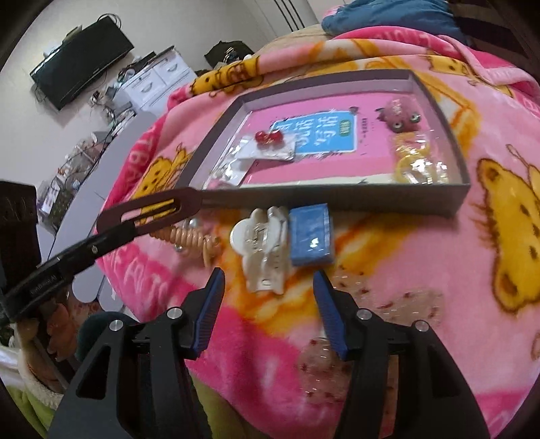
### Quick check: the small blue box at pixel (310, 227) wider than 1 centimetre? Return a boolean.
true

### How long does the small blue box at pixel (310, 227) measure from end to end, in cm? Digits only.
4.3

